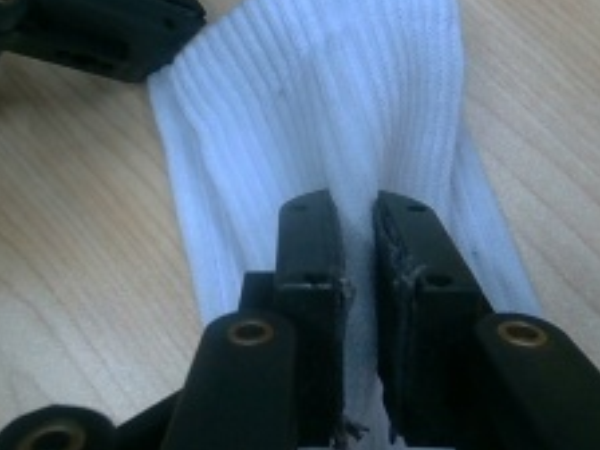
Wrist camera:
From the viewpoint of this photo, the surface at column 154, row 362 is 0.131 meters away.
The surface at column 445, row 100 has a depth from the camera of 0.119 meters.
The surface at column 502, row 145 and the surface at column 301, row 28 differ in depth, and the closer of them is the surface at column 301, row 28.
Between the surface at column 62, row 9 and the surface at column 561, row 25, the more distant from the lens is the surface at column 561, row 25.
